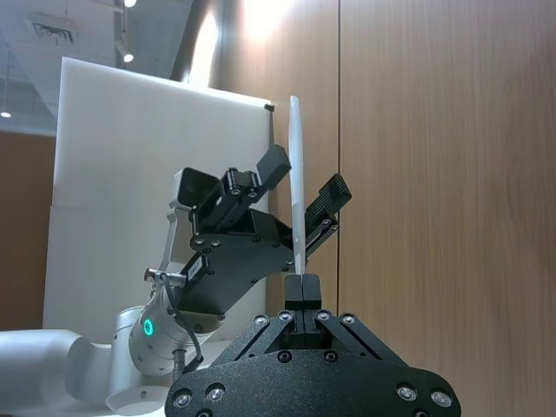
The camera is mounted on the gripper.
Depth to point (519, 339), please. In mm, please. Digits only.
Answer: 260
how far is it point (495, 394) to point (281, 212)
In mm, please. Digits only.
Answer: 450
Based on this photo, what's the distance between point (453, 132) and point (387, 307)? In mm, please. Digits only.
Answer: 203
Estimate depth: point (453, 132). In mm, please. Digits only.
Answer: 321
